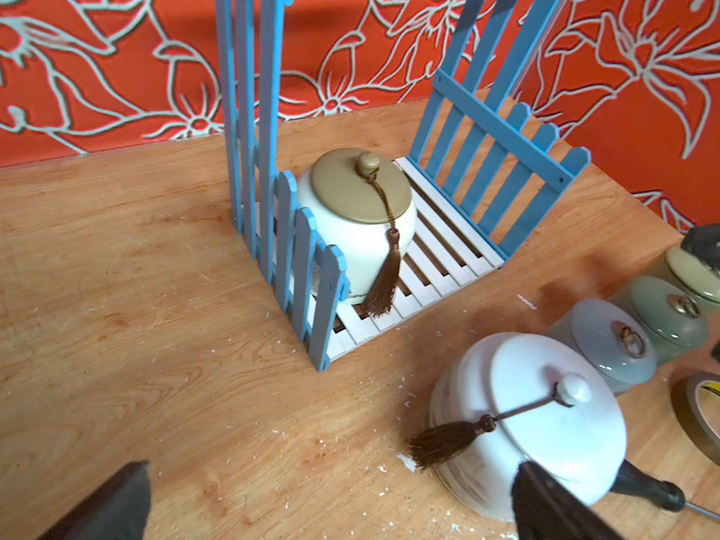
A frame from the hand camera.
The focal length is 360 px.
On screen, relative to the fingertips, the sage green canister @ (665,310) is higher.
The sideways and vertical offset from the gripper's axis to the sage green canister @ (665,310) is 34 cm right and 11 cm down.
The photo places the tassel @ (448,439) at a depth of 27 cm.
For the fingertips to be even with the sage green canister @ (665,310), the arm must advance 24 cm.
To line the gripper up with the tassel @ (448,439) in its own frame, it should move 9 cm right and 13 cm down.
